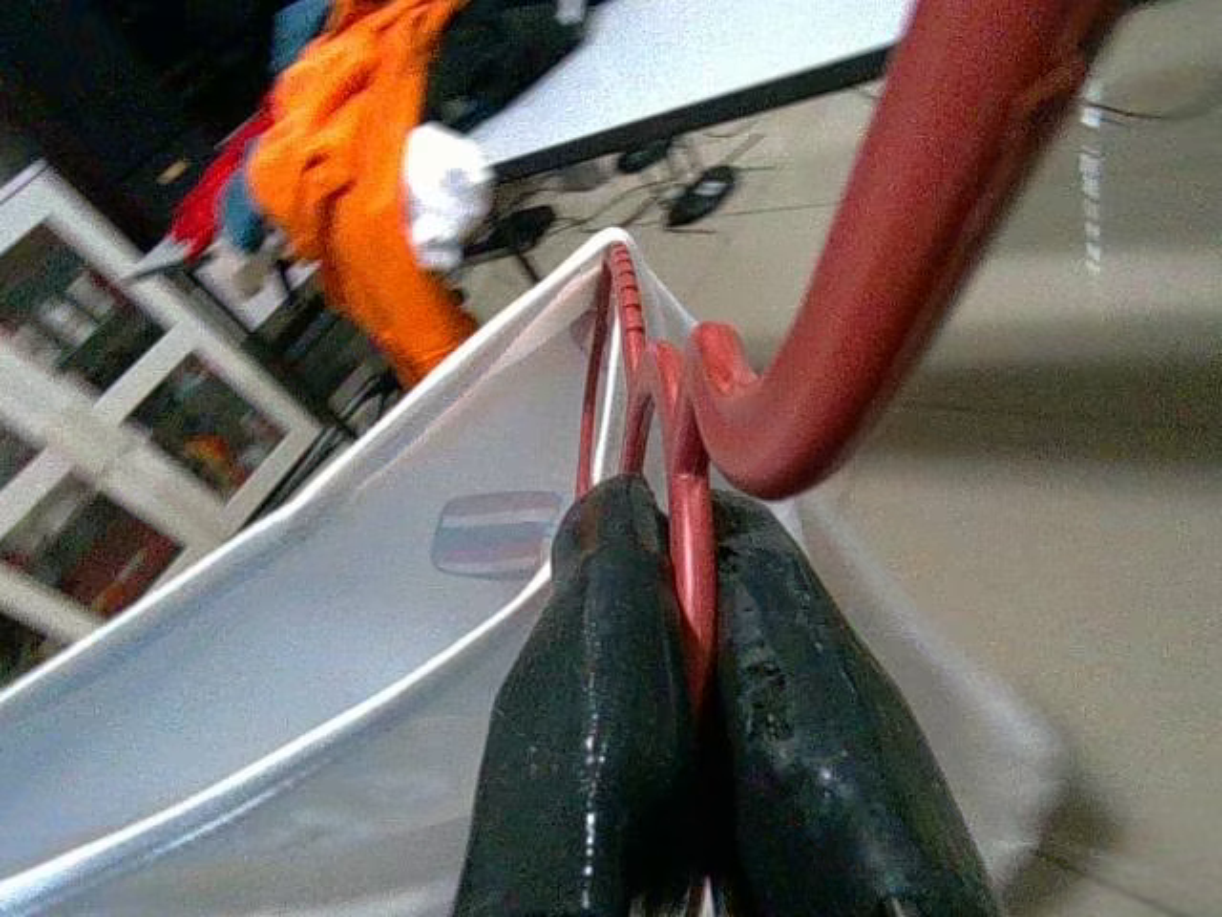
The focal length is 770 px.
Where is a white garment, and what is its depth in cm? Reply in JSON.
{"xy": [447, 172], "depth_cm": 64.6}
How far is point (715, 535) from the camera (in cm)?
7.5
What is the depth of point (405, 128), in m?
0.70
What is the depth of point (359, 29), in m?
0.72
